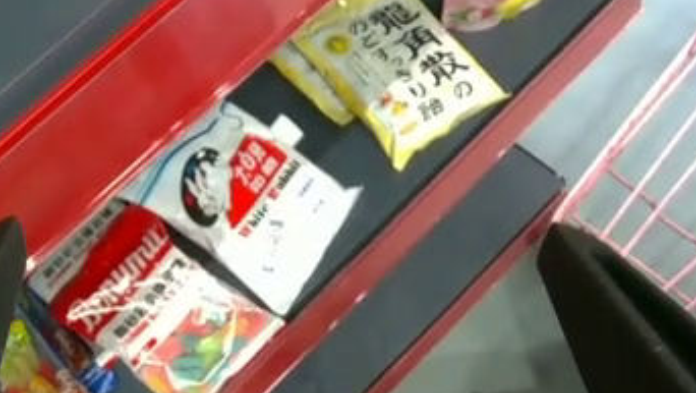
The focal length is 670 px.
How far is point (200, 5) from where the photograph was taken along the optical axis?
0.217 meters

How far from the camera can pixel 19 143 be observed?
0.625 feet

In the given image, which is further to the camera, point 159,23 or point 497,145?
point 497,145

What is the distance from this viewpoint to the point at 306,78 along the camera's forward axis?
2.245 feet

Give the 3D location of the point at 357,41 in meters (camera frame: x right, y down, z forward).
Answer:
(0.006, -0.149, 0.686)

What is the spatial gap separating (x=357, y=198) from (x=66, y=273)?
28.0 centimetres

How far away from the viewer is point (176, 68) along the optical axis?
0.218 metres

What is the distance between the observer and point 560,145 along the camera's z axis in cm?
122.8

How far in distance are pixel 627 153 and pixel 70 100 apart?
44.47 inches

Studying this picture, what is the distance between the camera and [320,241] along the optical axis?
608 millimetres

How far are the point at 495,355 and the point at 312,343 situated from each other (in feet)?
1.758

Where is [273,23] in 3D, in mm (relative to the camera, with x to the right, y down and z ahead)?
(-27, -59, 238)

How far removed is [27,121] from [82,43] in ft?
0.097

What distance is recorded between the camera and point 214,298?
0.570 meters

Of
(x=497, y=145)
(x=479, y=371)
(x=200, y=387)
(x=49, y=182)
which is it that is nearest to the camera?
(x=49, y=182)

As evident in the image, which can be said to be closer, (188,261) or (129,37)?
(129,37)

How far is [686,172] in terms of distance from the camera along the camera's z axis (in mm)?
1174
